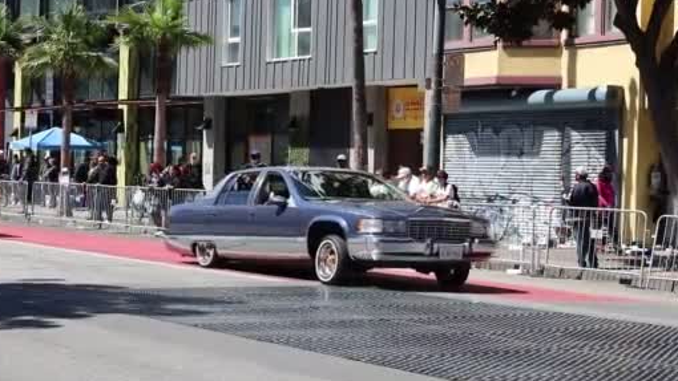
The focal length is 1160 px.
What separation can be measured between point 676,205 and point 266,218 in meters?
6.73

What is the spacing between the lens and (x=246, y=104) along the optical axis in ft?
118

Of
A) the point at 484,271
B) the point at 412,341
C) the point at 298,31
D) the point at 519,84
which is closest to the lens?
the point at 412,341

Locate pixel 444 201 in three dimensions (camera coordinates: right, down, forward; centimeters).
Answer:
(190, 19, 2084)

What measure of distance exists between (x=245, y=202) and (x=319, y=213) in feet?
6.13

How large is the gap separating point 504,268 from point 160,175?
11.0 m

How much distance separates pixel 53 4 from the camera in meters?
44.7

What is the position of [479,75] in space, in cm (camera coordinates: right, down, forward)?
(312, -257, 2585)

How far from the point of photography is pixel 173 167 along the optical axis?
27528 millimetres

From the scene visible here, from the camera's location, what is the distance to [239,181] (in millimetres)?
17301

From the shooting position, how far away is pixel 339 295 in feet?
46.3

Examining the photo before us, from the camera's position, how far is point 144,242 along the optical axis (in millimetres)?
24410

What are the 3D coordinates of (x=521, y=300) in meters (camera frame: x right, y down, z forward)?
(2.31, 1.40, 14.66)

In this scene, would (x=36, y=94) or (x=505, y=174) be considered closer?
(x=505, y=174)

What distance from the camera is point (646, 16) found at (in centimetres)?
2334

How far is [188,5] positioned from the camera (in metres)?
36.3

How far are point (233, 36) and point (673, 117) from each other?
60.1ft

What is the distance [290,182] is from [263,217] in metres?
0.63

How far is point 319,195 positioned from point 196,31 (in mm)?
20022

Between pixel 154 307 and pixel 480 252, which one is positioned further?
pixel 480 252

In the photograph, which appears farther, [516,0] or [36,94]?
[36,94]

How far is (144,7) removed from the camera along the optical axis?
3325cm

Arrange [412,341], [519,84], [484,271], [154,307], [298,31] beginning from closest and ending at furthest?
[412,341]
[154,307]
[484,271]
[519,84]
[298,31]
